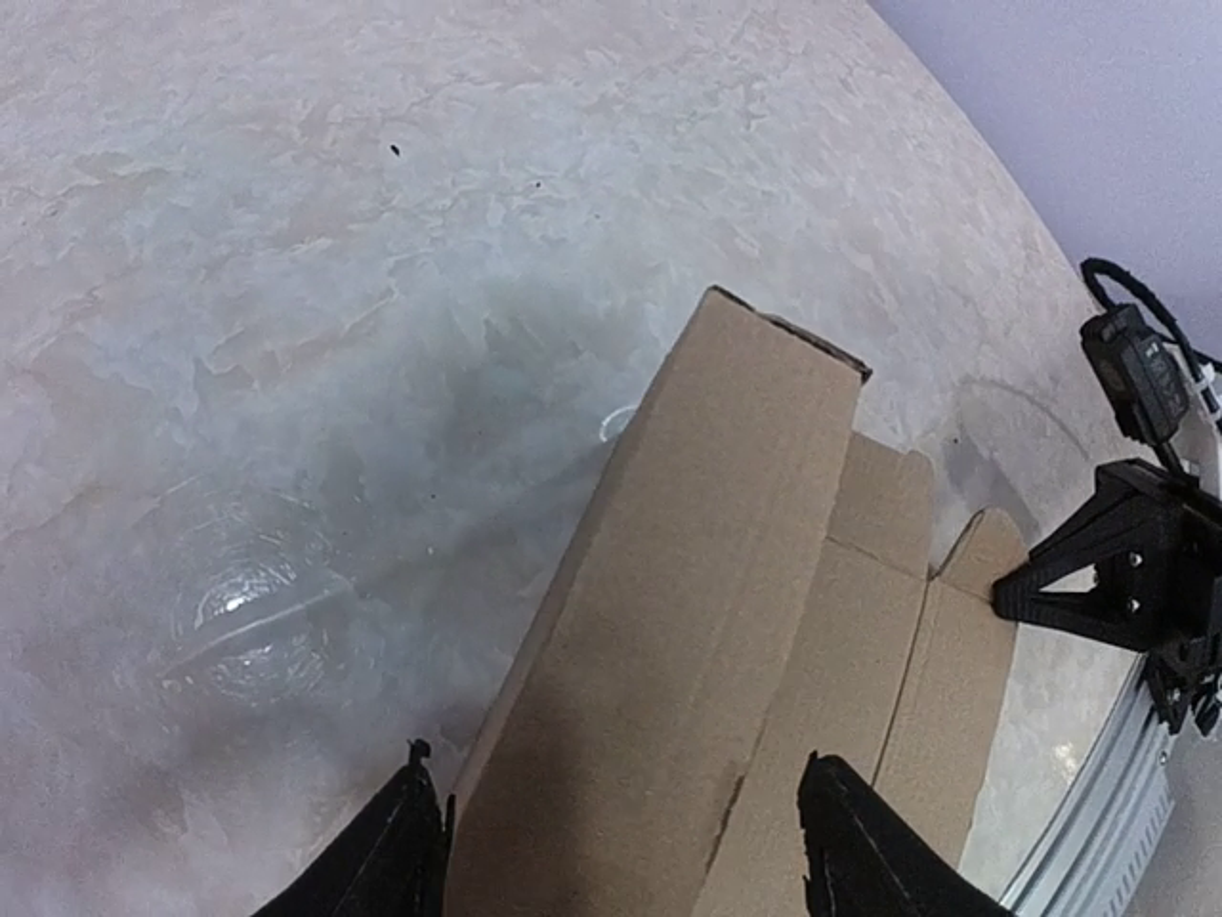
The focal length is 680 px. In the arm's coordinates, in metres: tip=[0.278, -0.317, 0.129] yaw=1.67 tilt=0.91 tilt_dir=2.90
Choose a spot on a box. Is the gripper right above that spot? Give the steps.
Box: pixel (739, 619)
Going straight down, the gripper lands at: (581, 783)
Error right in the picture ≈ 0.032 m
Error up in the picture ≈ 0.031 m
Picture right, in the arm's axes = (cos(yaw), sin(yaw)) = (cos(1.67), sin(1.67)) = (-0.099, 0.995)
Picture up, in the arm's axes = (-sin(yaw), cos(yaw)) = (-0.995, -0.099)
Move = error right × picture right + error up × picture up = 0.032 × (-0.099, 0.995) + 0.031 × (-0.995, -0.099) = (-0.034, 0.029) m
New position = tip + move = (0.278, -0.317) + (-0.034, 0.029) = (0.244, -0.288) m
Length of the move = √((-0.034)² + 0.029²) = 0.045 m
Lined up (within 0.02 m)? 0.045 ≥ 0.02, so no
